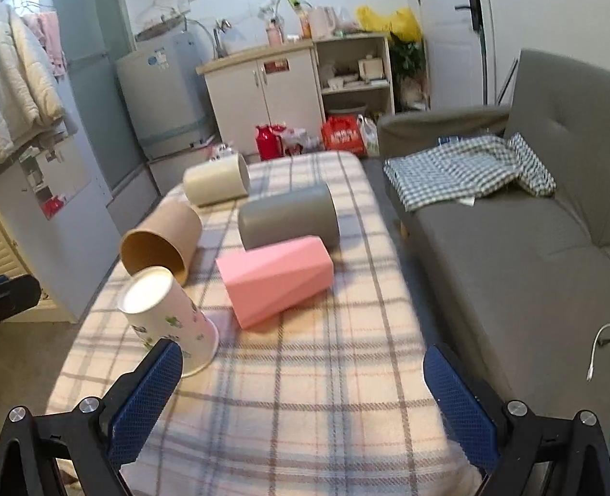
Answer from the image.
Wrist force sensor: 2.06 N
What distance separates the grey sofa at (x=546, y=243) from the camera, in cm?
53.7
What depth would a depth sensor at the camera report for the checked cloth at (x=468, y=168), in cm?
76.6
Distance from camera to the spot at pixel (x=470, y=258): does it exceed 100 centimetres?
no
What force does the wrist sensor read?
The wrist force sensor reads 2.06 N.
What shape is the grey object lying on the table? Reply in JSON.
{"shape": "cylindrical"}
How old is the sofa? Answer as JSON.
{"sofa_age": null, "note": "can't be told from the photo"}
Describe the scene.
A table with a plaid cover holds several cup-like containers in white, brown, grey and pink, most lying on their sides. A grey sofa stands to the right, and a counter, shelves and a door are in the background. Two gripper fingers with blue pads reach in from the bottom of the view.
